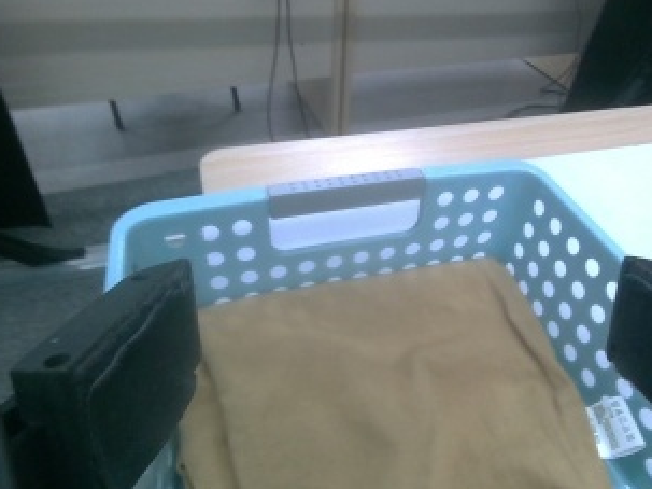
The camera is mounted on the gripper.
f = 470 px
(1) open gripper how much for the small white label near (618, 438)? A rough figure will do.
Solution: I'd say 17 mm.
